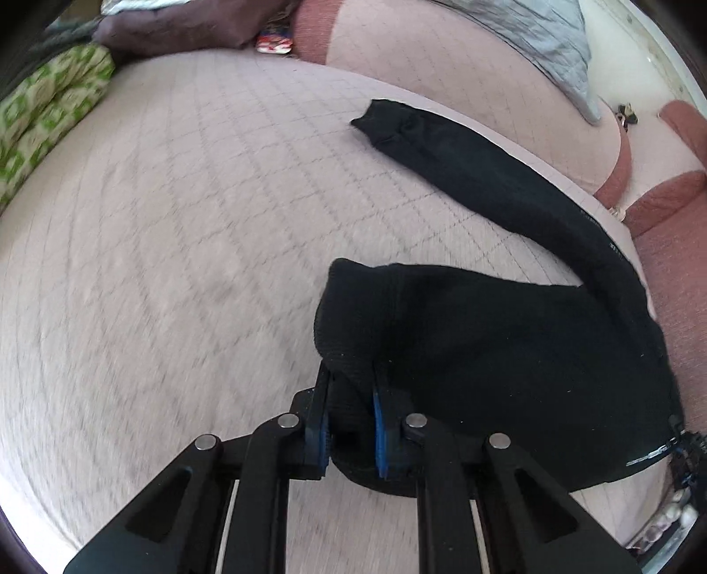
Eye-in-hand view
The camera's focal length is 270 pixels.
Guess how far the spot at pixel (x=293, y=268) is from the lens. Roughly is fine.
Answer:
173 mm
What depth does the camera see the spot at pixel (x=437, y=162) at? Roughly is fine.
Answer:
248 mm
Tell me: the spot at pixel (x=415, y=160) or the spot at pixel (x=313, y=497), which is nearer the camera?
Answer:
the spot at pixel (x=313, y=497)
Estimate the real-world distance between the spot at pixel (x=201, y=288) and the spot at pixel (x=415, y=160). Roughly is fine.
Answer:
226 mm
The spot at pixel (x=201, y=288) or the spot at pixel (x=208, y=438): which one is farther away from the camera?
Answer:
the spot at pixel (x=201, y=288)
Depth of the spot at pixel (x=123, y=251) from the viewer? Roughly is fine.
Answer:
146 mm
